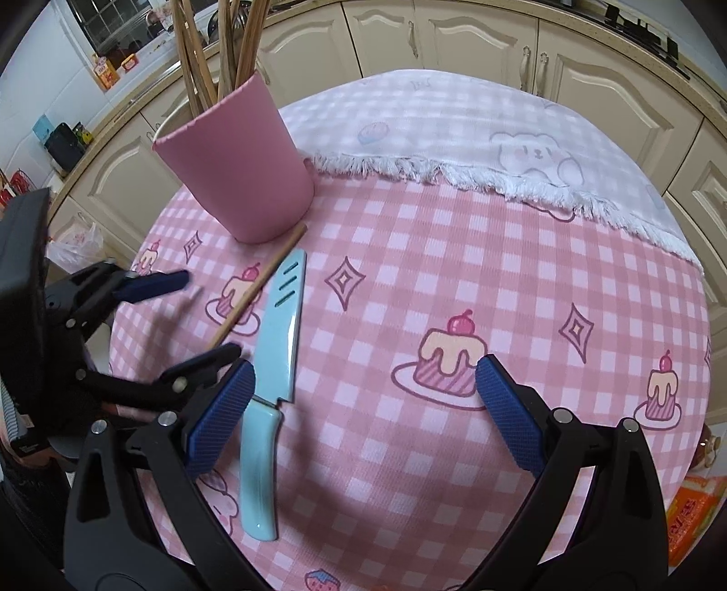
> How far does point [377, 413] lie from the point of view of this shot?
13.4 centimetres
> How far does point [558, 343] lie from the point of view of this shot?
12.6 centimetres
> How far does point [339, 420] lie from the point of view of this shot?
13.6 centimetres
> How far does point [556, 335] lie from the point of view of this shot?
12.9 centimetres
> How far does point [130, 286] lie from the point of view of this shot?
14.0 centimetres
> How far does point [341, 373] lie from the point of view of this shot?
14.8 centimetres
